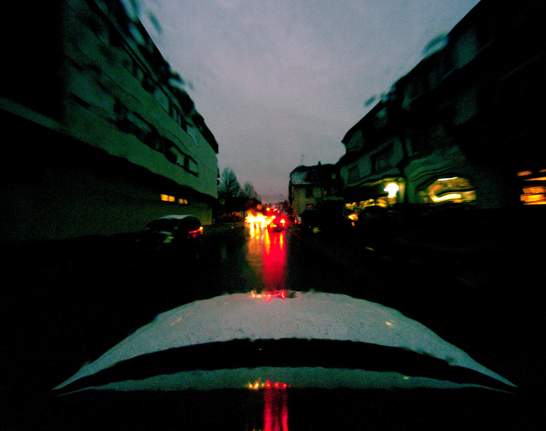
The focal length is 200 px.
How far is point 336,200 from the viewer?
108ft

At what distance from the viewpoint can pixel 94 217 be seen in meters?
8.15

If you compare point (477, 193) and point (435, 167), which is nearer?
point (477, 193)

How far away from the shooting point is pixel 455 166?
9.64 m

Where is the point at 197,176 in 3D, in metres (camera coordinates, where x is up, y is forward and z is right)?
(3.36, 18.48, -7.19)

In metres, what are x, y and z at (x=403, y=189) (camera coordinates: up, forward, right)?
(1.61, 13.20, 8.20)

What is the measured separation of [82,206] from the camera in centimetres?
767

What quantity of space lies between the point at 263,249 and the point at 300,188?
86.3 feet

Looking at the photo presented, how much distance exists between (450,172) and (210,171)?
819 inches

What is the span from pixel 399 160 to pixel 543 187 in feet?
23.3

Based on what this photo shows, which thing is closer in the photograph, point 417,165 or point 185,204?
point 417,165

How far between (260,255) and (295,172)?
30.1 m

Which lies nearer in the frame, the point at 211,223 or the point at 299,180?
the point at 211,223

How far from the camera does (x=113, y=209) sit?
30.2 feet

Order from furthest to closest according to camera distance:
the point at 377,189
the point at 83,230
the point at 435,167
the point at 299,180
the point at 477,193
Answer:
the point at 299,180 → the point at 377,189 → the point at 435,167 → the point at 477,193 → the point at 83,230

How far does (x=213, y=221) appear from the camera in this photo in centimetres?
2946

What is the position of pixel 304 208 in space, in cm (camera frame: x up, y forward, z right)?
(100, 3415, 465)

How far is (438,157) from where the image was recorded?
34.4 ft

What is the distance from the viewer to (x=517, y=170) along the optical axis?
7751 millimetres

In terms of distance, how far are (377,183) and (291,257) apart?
11579 mm

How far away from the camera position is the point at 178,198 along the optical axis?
1623cm

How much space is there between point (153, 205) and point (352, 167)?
17.6m

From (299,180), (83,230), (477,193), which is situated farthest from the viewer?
(299,180)
